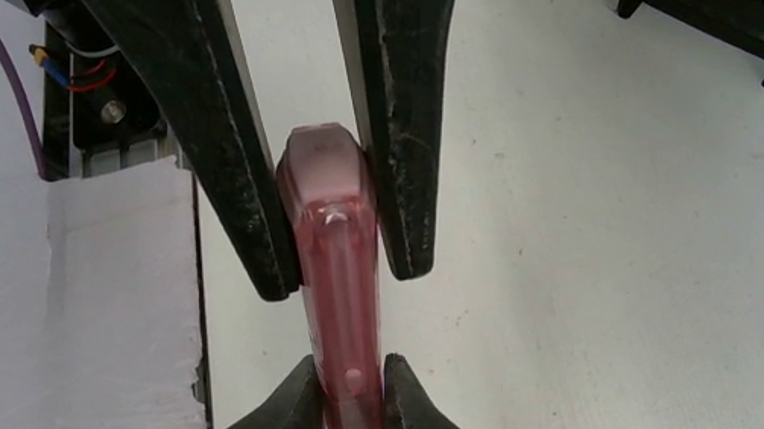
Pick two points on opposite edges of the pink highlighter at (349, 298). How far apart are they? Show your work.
Physical size ≈ 1.2 cm
Edges: (306, 308), (377, 293)
Size in pixels = √((377 - 306)² + (308 - 293)²) = 73 px
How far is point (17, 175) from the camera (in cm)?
44.5
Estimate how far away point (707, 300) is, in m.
0.331
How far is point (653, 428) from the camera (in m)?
0.316
